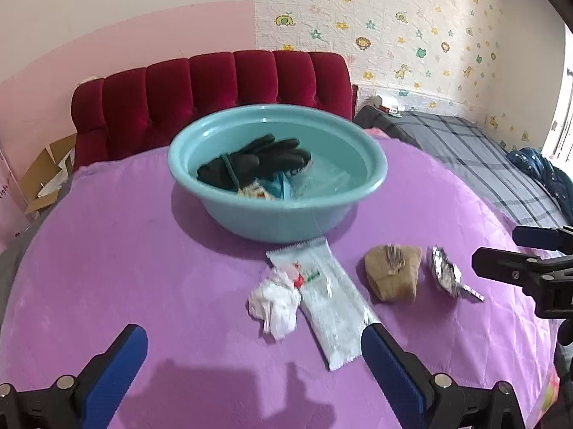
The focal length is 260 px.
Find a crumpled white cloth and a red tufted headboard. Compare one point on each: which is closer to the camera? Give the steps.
Crumpled white cloth: at (273, 303), depth ~ 19.5 cm
Red tufted headboard: at (214, 88), depth ~ 78.8 cm
Compare the depths: 19.5 < 78.8
Closer: crumpled white cloth
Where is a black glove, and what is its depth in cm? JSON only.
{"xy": [256, 163], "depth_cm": 27.3}
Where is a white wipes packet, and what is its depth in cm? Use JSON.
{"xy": [330, 306], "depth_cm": 21.4}
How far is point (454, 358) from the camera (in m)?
0.177
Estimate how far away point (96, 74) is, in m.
0.703
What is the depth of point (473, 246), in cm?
27.0
